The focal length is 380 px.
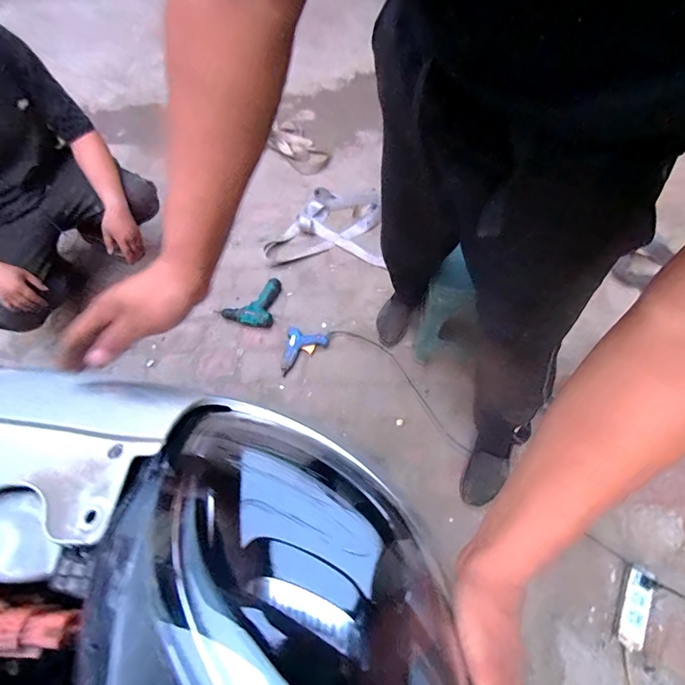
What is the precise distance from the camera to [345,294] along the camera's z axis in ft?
4.589

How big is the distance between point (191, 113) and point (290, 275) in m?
1.128

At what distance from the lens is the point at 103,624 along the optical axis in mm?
244

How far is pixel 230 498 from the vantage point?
357mm

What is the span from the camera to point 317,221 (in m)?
1.571

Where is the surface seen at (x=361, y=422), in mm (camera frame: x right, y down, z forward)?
(60, 246, 1168)

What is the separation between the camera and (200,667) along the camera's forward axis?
23.5 cm

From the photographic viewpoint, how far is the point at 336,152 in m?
1.801

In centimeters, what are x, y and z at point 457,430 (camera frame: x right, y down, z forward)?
(34.1, 26.0, 110.9)

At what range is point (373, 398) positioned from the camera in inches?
47.37

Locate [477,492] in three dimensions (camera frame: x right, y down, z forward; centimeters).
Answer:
(35.8, 39.6, 99.1)

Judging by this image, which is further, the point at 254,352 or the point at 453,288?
the point at 254,352

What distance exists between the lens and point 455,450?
1.079 meters

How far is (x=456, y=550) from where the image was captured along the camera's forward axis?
988 mm

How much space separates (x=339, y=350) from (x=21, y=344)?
1.071m

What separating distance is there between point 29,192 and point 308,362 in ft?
3.119

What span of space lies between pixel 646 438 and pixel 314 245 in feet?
4.522

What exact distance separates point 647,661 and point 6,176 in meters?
2.062

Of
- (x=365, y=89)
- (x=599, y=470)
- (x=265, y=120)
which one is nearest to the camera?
(x=599, y=470)

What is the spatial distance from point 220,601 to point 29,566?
17.1cm

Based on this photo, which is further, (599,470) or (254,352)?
(254,352)

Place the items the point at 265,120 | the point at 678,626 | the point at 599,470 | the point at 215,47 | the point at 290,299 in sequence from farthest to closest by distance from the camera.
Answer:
the point at 290,299 > the point at 678,626 > the point at 265,120 > the point at 215,47 > the point at 599,470

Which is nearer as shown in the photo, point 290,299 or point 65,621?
point 65,621
